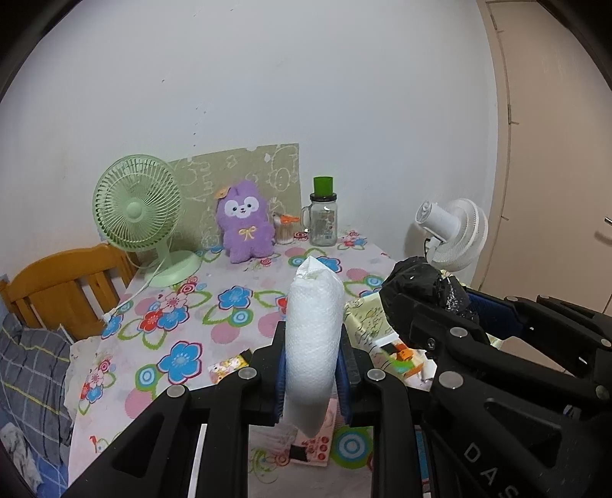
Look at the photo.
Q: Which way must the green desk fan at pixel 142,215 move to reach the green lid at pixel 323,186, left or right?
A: right
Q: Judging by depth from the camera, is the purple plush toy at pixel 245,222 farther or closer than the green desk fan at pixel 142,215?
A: farther
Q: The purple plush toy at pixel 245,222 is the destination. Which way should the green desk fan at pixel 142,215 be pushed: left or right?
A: right
